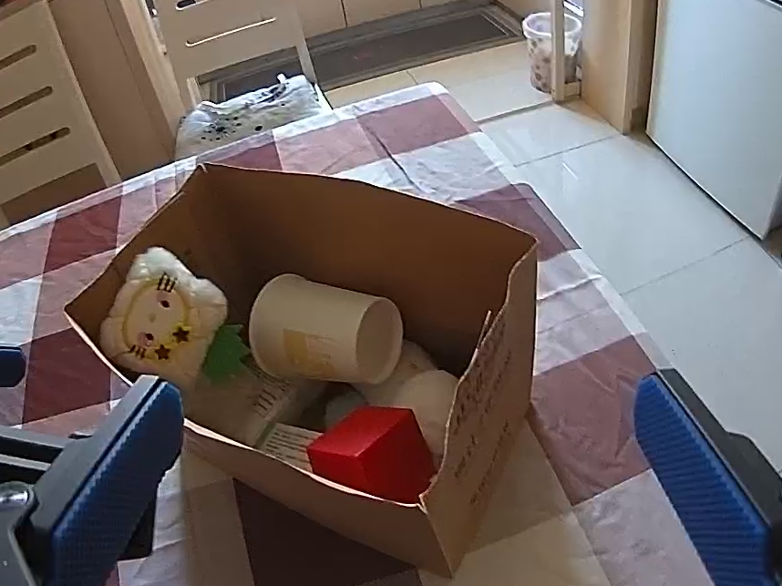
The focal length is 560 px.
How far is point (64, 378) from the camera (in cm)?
43.5
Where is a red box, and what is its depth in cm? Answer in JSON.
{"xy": [375, 452], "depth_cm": 25.4}
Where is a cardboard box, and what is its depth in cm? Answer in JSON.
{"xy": [456, 271], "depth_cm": 31.7}
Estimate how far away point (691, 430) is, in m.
0.089
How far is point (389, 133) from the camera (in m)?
0.649
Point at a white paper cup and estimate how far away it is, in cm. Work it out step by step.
Location: (309, 329)
Endpoints: (250, 320), (401, 341)
Size in the image = √((401 - 250)² + (341 - 320)²) = 152 px
Real size ≈ 9.5 cm
Depth = focal length · real size / size in the image = 560 · 9.5 / 152 = 35.0 cm
